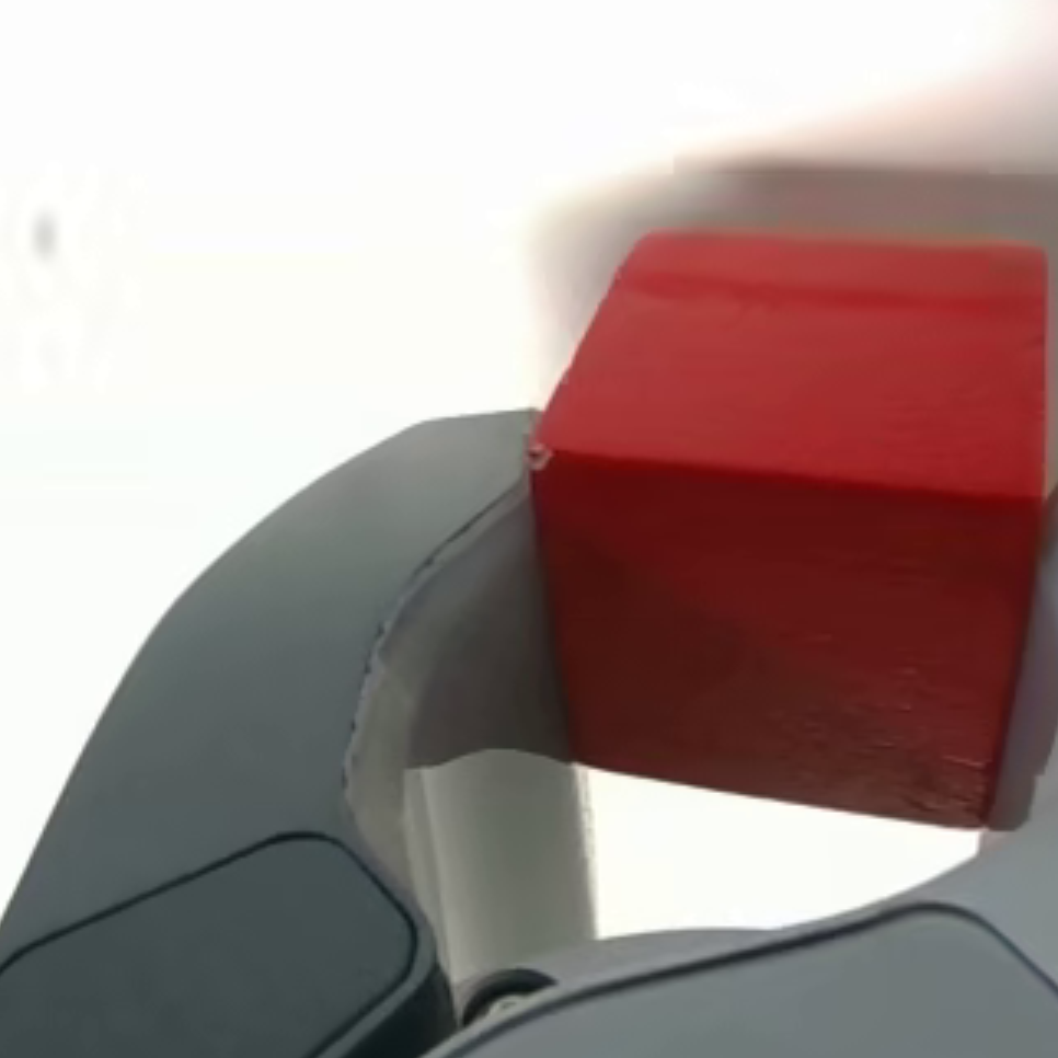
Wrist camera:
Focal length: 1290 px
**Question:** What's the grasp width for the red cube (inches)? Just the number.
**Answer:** 1.5

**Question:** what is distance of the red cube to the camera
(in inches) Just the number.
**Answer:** 3.9

